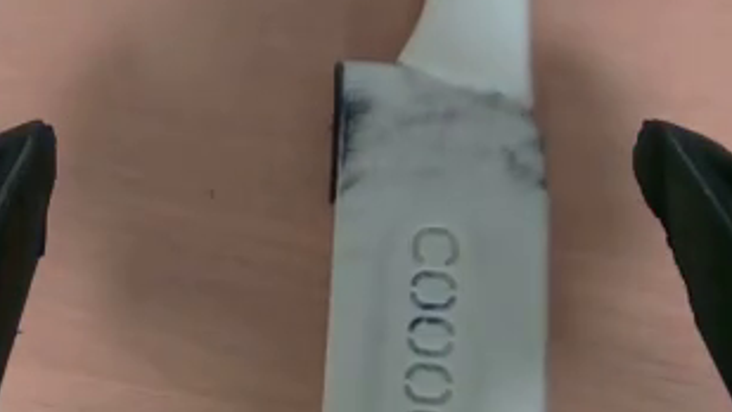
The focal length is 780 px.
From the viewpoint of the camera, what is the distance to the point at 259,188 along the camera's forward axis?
184 millimetres

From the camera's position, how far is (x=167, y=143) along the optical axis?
0.609 feet

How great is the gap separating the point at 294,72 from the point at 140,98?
39 millimetres

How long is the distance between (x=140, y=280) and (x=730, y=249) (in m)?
0.124

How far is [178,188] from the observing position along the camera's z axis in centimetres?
18.3

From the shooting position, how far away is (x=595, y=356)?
17.8 centimetres

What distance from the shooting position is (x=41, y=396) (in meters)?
0.171

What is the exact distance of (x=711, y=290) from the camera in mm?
110

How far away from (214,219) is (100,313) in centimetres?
3.4

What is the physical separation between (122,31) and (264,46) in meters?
0.037

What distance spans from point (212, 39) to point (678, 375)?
134mm

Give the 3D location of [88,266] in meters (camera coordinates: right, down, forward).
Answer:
(-0.065, 0.014, 0.178)

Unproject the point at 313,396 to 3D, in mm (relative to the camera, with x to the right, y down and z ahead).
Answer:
(-12, 42, 173)

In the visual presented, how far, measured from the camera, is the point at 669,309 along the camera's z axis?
0.181 meters

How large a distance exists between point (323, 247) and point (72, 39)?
0.277ft

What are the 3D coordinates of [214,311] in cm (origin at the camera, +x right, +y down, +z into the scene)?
(-3.5, 2.4, 17.7)

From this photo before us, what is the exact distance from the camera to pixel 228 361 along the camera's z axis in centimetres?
17.4

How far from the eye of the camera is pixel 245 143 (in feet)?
0.611
